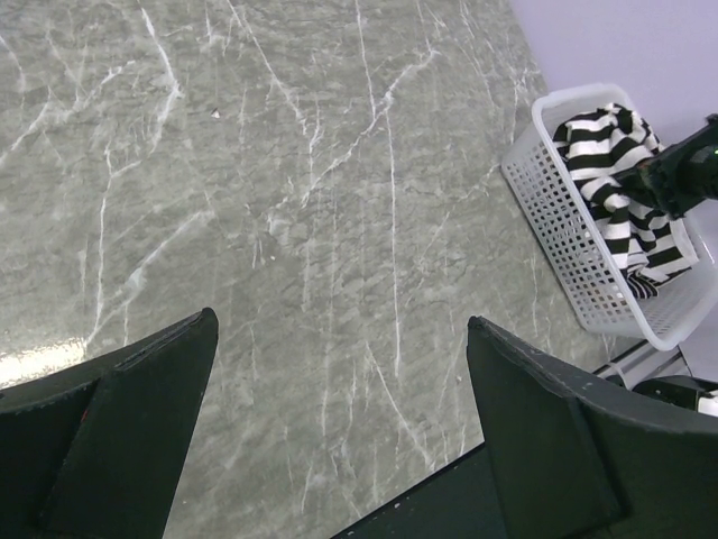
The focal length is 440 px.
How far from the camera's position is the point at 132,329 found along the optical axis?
351 mm

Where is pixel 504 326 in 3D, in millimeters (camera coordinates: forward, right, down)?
(547, 183, 67)

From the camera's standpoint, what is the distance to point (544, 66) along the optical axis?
0.784 meters

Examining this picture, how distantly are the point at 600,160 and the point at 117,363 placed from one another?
630 mm

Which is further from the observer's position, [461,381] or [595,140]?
[595,140]

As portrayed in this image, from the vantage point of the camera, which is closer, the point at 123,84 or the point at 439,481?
the point at 123,84

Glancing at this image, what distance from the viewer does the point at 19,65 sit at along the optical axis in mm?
367

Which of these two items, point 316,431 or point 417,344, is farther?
point 417,344

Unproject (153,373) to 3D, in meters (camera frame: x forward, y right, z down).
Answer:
(0.105, -0.049, 0.024)

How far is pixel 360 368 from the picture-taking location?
0.437 meters

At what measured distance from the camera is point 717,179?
0.453 metres

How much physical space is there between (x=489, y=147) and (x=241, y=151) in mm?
369

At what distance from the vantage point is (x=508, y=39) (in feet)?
2.465

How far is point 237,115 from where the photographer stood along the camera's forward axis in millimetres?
453

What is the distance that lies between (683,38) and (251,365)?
28.83 inches

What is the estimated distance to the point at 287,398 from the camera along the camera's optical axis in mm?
394
